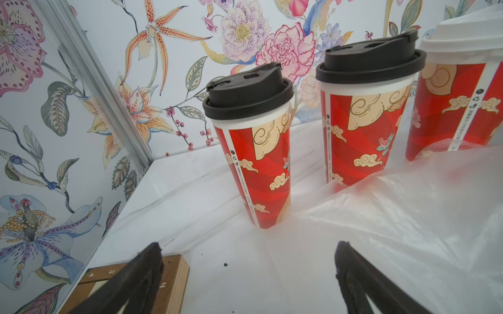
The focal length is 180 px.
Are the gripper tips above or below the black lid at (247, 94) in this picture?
below
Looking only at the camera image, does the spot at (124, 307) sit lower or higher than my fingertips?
lower
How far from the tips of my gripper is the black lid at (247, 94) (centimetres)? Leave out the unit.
10.6
